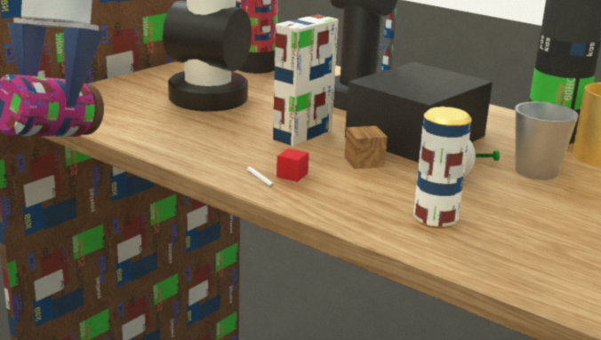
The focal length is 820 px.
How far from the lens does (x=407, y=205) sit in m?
1.004

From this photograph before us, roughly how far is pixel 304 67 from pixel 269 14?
36.3cm

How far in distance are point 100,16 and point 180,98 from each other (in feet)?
0.829

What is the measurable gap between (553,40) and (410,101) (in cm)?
24.6

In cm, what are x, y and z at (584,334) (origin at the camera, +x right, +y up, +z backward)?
(26.8, -15.5, -76.2)

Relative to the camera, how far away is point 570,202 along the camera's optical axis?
3.381 feet

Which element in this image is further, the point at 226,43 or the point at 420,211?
the point at 226,43

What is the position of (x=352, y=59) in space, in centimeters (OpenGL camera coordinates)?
(8.4, 17.9, -131.5)

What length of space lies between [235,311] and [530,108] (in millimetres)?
1070

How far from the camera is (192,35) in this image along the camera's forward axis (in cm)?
126.9

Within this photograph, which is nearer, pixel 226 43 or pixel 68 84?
pixel 68 84

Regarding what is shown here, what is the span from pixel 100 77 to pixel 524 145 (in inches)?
30.15

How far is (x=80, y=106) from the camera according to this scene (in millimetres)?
982

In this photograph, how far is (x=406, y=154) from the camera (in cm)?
114.4

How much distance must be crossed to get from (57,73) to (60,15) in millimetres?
467

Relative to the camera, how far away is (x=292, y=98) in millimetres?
1147

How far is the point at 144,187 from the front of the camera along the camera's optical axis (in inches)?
63.85

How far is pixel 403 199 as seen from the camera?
1020 mm

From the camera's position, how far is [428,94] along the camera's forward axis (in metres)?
1.137

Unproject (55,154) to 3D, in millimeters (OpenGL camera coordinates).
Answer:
(-427, 28, -1429)
